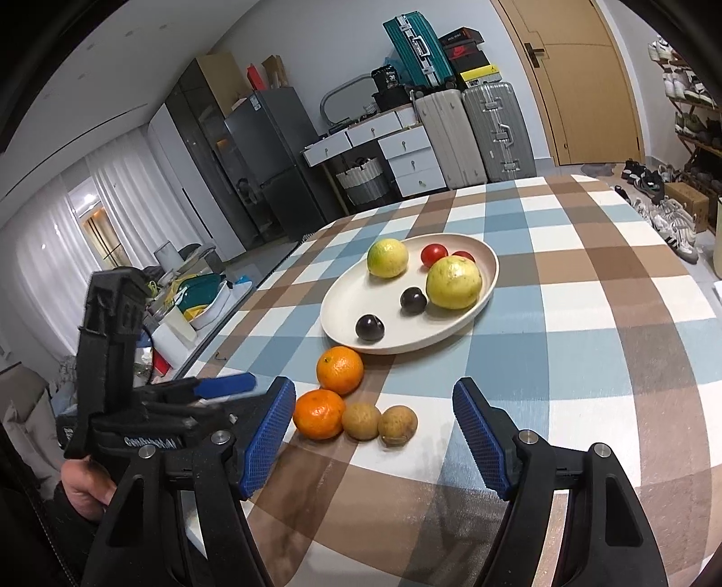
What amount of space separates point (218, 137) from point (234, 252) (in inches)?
59.40

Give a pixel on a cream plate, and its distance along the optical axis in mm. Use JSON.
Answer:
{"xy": [347, 297], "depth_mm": 342}

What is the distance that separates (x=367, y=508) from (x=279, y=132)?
241.8 cm

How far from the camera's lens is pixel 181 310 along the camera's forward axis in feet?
2.601

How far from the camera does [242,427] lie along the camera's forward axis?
0.082 metres

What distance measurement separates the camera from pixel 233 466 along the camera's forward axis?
6.5 centimetres

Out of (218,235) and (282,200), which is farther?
(218,235)

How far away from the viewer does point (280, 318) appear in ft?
1.299

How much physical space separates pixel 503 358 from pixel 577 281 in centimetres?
12.0

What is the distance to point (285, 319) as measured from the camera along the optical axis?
15.25 inches

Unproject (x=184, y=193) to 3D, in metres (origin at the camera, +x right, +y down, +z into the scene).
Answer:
(-2.421, -1.529, 2.672)

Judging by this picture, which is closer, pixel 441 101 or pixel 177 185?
pixel 441 101

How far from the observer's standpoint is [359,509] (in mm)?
147

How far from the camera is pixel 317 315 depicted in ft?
1.176

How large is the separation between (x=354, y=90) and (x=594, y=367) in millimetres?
2508

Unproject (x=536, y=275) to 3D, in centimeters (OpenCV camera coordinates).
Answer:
(16.6, -3.9, 24.9)

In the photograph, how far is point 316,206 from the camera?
220.6 cm

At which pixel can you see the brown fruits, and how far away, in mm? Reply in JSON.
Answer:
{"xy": [397, 425], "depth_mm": 165}

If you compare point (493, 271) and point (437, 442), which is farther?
point (493, 271)

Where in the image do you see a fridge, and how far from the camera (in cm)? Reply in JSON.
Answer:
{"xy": [266, 158], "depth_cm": 199.0}
